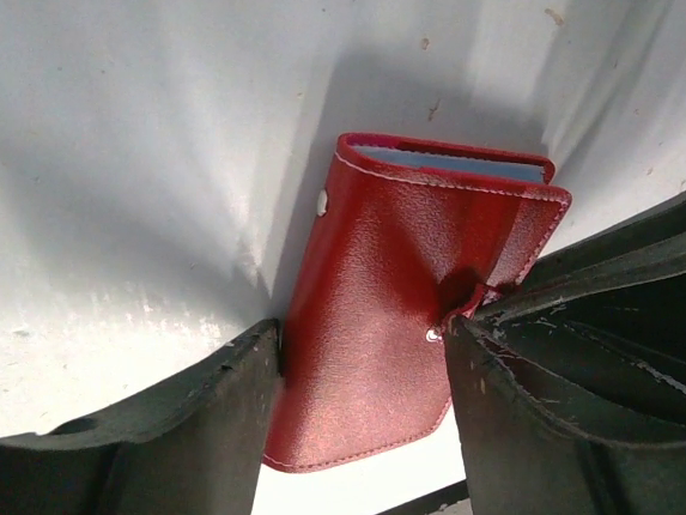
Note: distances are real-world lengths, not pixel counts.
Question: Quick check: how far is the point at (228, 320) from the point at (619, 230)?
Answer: 11.7 cm

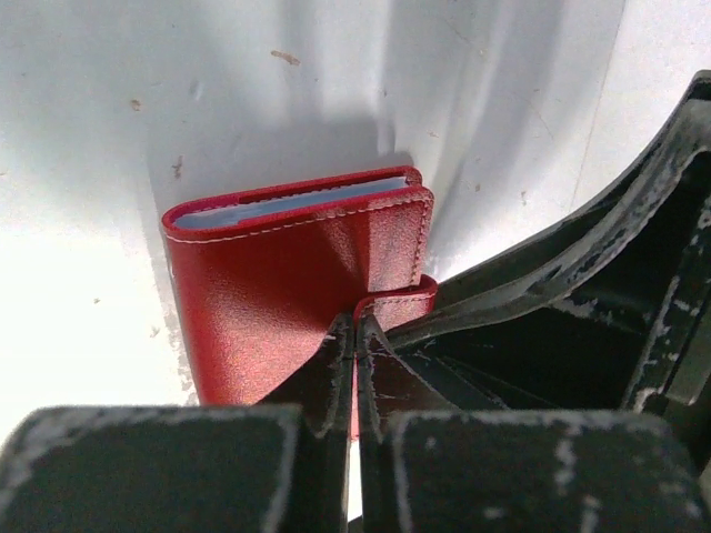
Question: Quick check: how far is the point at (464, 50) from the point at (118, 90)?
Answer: 9.3 cm

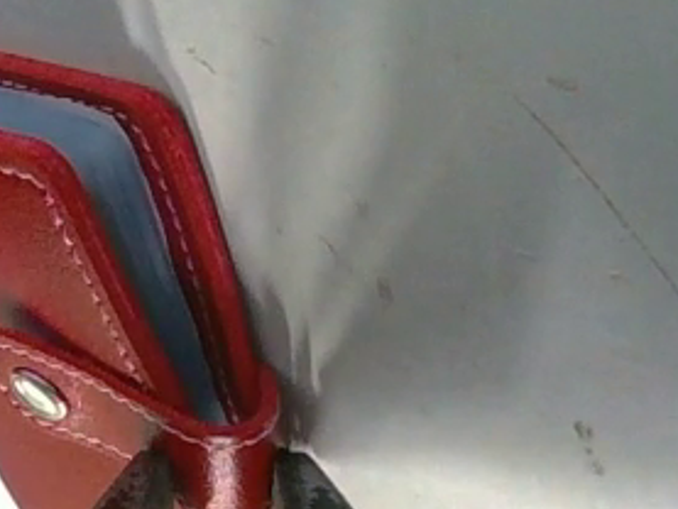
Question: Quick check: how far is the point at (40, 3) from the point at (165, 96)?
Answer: 1.9 cm

